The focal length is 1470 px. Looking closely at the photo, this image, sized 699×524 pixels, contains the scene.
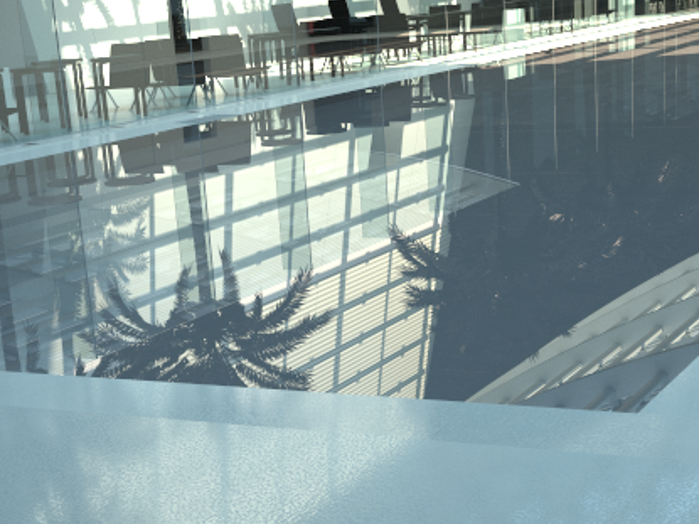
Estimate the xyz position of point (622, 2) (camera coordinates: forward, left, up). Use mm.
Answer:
(36820, -6484, 6063)

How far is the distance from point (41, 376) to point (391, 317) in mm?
1633

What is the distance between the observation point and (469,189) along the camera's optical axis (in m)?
10.8

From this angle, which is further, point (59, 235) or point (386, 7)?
point (386, 7)

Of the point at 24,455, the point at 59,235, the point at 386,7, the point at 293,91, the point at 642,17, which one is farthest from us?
the point at 642,17

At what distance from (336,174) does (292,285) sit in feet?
15.3

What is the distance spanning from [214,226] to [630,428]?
5.49 meters

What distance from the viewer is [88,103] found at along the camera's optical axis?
712 inches

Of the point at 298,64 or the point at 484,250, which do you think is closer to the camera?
the point at 484,250

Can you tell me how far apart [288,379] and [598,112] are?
10.7 meters

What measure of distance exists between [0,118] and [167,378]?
37.3ft

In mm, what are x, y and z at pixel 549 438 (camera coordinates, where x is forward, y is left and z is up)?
(4704, -642, -566)

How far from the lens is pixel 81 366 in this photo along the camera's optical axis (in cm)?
623

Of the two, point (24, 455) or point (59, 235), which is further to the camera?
point (59, 235)

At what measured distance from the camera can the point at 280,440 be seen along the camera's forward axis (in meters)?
4.80

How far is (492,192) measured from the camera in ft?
34.5

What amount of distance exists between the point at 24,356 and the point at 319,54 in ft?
56.3

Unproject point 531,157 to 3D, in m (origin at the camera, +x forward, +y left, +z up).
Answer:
(12.38, -1.48, 0.83)

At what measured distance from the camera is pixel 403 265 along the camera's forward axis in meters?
8.02

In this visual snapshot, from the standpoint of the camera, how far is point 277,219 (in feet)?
32.8

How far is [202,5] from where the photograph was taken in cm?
2035

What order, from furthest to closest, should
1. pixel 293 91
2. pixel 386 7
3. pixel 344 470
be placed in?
pixel 386 7 > pixel 293 91 > pixel 344 470

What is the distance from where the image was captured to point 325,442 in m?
4.75
